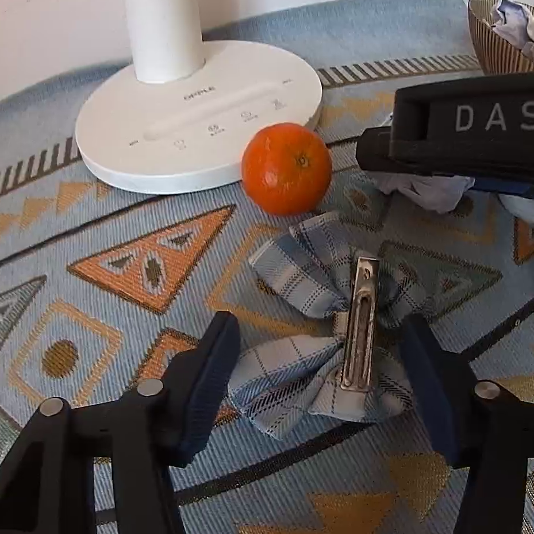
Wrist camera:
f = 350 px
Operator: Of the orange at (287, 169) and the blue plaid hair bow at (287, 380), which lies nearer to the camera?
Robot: It's the blue plaid hair bow.
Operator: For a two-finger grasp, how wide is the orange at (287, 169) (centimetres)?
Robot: roughly 3.8 centimetres
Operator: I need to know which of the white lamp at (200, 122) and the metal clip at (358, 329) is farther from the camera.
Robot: The white lamp, by depth.
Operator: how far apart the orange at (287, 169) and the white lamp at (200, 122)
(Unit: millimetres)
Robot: 71 millimetres or so.
